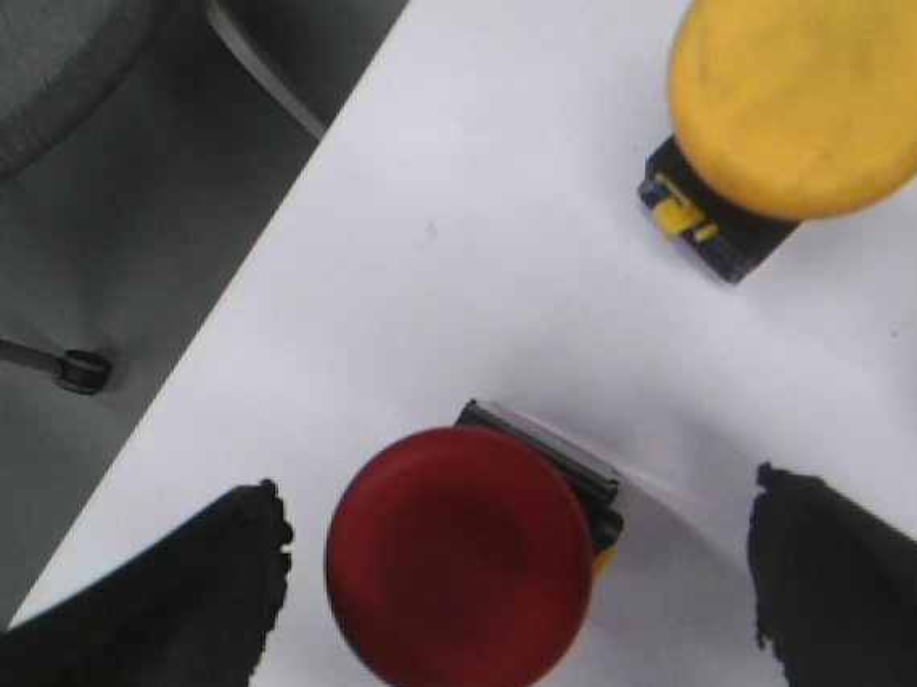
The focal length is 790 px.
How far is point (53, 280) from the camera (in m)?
1.032
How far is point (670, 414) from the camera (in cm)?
18.0
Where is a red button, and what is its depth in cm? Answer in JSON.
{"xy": [459, 559], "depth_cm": 11.0}
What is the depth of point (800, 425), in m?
0.176
